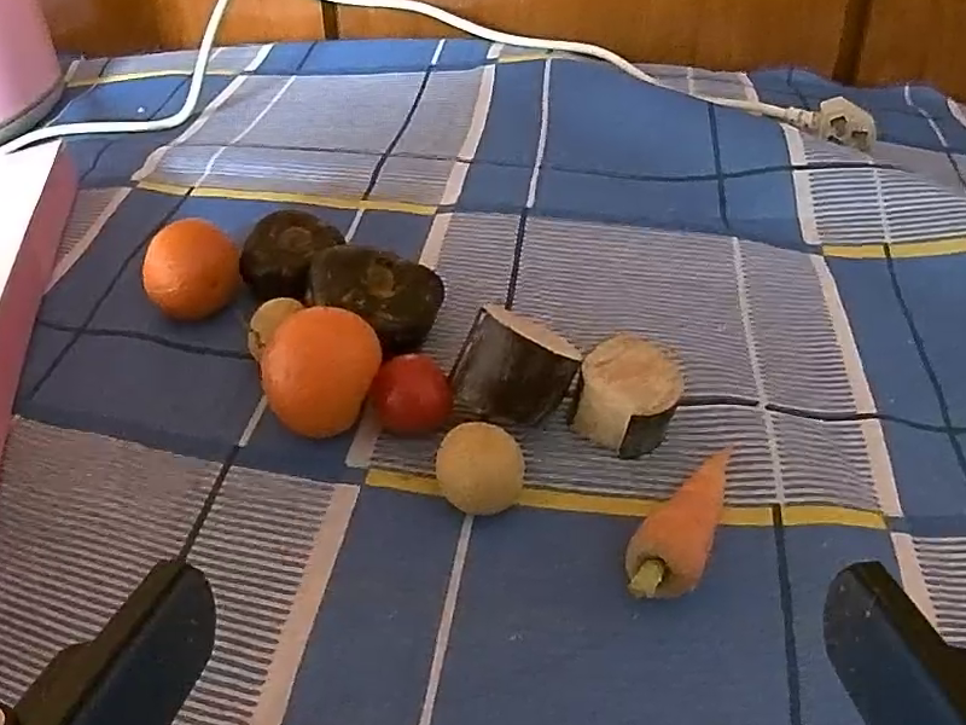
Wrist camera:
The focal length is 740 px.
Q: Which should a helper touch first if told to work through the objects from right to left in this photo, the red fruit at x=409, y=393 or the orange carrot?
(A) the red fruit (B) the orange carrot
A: B
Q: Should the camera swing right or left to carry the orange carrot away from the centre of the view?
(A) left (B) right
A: A
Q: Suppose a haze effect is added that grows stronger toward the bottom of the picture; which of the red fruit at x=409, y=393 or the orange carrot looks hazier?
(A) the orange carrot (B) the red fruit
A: A
